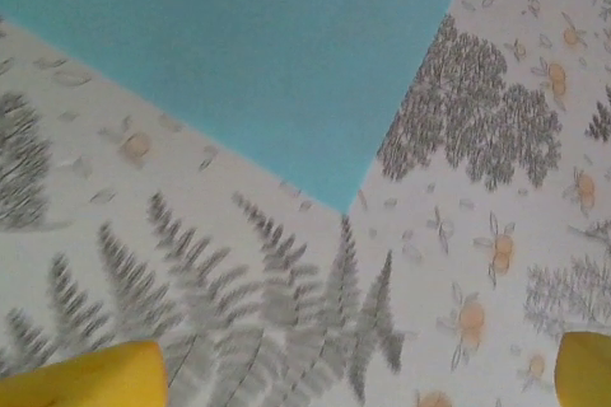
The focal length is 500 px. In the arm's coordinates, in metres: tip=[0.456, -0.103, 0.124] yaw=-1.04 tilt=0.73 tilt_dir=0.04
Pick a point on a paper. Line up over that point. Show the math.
Paper: at (219, 1)
Going straight down, the gripper lands at: (254, 317)
Gap right in the picture ≈ -0.018 m
Gap up in the picture ≈ 0.123 m
Picture right, in the arm's axes = (cos(yaw), sin(yaw)) = (cos(-1.04), sin(-1.04)) = (0.506, -0.862)
Picture up, in the arm's axes = (-sin(yaw), cos(yaw)) = (0.862, 0.506)
Move = gap right × picture right + gap up × picture up = -0.018 × (0.506, -0.862) + 0.123 × (0.862, 0.506) = (0.097, 0.078) m
Target = tip + move = (0.456, -0.103) + (0.097, 0.078) = (0.553, -0.025) m
Length of the move = √(0.097² + 0.078²) = 0.124 m
Lined up to begin with (within 0.02 m)? 0.124 ≥ 0.02, so no
